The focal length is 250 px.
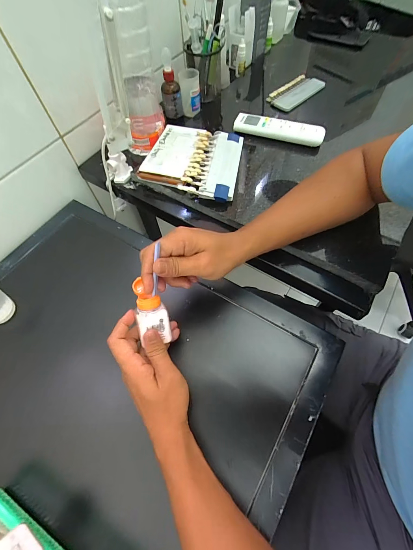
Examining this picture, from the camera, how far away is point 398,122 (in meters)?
1.272

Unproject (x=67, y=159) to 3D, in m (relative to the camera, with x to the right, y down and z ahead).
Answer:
(-0.288, -0.240, 0.523)

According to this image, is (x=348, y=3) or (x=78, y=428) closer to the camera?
(x=78, y=428)

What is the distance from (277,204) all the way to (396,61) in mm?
1184

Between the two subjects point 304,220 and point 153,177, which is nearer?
point 304,220

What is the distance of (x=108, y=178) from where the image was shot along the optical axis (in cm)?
49.2

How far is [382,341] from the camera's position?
1.701 feet

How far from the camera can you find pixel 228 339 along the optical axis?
0.741 meters

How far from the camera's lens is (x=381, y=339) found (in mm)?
525

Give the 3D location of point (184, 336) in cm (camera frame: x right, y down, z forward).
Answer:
(-6.0, 16.8, 69.5)

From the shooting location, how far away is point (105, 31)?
0.341 metres

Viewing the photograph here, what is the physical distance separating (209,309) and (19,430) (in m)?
0.478

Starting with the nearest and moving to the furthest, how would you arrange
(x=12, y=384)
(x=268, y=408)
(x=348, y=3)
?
(x=12, y=384)
(x=268, y=408)
(x=348, y=3)

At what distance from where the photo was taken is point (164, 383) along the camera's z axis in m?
0.300

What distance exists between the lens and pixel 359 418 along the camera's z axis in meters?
0.443

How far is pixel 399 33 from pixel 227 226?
103.0 centimetres

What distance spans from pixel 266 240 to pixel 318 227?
0.090 metres

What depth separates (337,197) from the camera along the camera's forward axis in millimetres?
356

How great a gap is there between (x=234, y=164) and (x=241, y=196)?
0.075m

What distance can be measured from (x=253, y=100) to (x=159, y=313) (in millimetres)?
821

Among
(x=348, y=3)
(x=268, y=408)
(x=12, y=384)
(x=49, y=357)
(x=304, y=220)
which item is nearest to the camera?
(x=304, y=220)

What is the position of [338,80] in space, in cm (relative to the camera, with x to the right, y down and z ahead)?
(60.6, -89.8, 116.6)

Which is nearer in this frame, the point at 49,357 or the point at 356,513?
the point at 356,513
